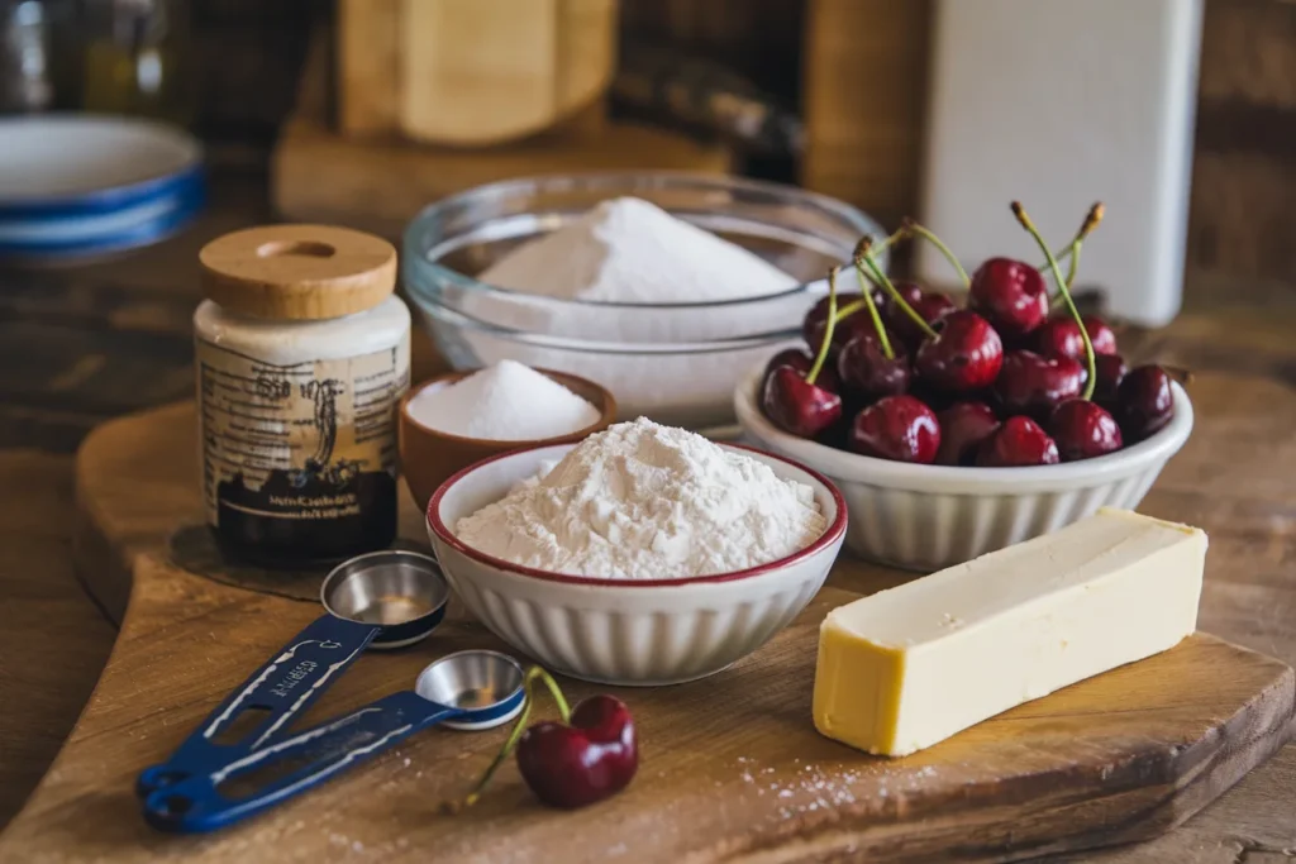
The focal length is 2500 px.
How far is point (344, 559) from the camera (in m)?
0.738
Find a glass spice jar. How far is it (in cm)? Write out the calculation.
Pixel: (300, 391)
Opposite edges: (300, 225), (300, 562)
Size in the image = 562 - 225 = 337 px
Real size ~ 9.6 cm
Distance = focal length * real size / size in the image = 2500 * 9.6 / 337 = 71.2 cm
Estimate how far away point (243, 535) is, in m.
0.726
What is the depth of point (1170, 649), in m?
0.698
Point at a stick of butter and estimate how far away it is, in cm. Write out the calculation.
Pixel: (1005, 630)
Opposite edges: (814, 703), (1202, 552)
Size in the image = sqrt((1202 - 814)**2 + (703 - 552)**2) = 416 px
Real size ~ 10.9 cm
Distance = focal length * real size / size in the image = 2500 * 10.9 / 416 = 65.5 cm
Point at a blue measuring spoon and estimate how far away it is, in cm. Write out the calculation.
Pixel: (343, 741)
Opposite edges: (149, 821), (520, 668)
Size in the image = sqrt((520 - 149)**2 + (821 - 668)**2) = 401 px
Real size ~ 10.1 cm
Distance = focal length * real size / size in the image = 2500 * 10.1 / 401 = 63.0 cm
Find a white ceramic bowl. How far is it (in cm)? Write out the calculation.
Pixel: (963, 496)
Opposite edges: (746, 434), (1146, 492)
Size in the image = sqrt((1146 - 746)**2 + (492 - 434)**2) = 404 px
Real size ~ 11.7 cm
Distance = focal length * real size / size in the image = 2500 * 11.7 / 404 = 72.4 cm
